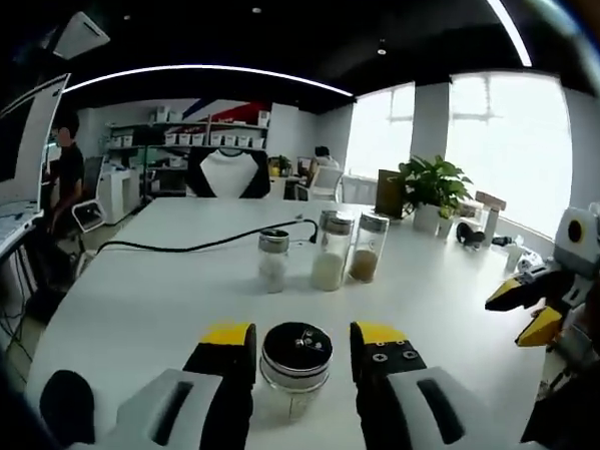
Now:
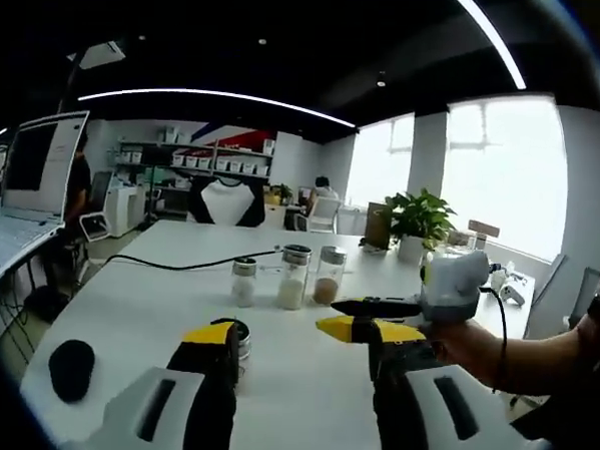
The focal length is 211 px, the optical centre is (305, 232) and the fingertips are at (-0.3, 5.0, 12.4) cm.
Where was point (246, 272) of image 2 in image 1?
[278, 247]
